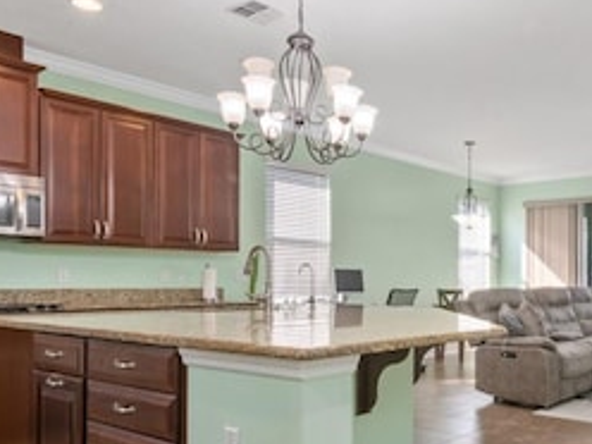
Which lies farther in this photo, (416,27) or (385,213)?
(385,213)

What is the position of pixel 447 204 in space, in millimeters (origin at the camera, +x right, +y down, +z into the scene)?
(2194, -251, 8492)

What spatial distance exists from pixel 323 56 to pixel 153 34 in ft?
3.66

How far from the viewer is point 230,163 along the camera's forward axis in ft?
19.2

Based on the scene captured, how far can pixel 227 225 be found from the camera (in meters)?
5.78

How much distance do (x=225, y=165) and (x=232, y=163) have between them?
8 cm

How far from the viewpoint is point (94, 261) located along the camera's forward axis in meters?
5.37

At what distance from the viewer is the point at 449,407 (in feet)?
16.1

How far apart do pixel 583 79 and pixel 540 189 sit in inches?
178

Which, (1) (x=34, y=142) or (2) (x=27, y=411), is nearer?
(2) (x=27, y=411)

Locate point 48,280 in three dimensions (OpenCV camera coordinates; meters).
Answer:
(-1.73, 0.47, 5.17)

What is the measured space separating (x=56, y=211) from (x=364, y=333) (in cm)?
350

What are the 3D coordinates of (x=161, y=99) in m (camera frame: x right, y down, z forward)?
(-1.04, -1.03, 5.81)

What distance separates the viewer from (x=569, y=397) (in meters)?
4.85

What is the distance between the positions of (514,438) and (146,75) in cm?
402

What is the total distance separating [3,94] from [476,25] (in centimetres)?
313

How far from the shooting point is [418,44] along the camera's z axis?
4268 millimetres

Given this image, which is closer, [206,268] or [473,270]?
[206,268]

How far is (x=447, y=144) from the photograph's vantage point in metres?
7.30

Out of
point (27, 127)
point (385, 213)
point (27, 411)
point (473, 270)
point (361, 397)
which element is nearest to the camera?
point (361, 397)

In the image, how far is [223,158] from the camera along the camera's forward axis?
5.80 m

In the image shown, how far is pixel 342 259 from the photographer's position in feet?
23.1

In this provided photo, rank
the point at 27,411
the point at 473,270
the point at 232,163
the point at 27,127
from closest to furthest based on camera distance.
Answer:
the point at 27,411 → the point at 27,127 → the point at 232,163 → the point at 473,270
